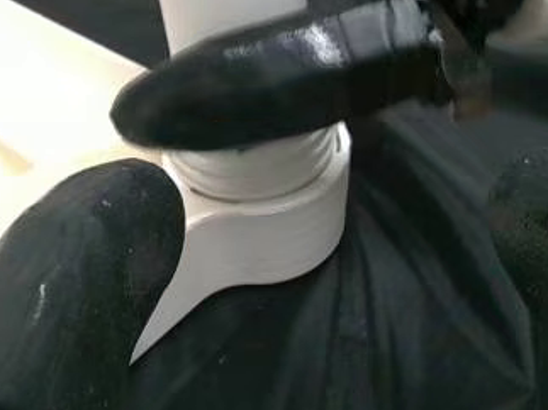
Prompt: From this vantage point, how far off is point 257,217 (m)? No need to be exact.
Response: 0.18 meters

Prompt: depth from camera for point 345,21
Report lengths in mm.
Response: 137 millimeters

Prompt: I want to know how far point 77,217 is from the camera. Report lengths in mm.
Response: 76 millimeters

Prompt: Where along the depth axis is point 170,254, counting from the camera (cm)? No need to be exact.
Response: 10 centimeters

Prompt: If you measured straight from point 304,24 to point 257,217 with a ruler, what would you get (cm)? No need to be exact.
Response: 6 centimeters

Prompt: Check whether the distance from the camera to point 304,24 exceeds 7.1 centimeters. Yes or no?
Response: yes

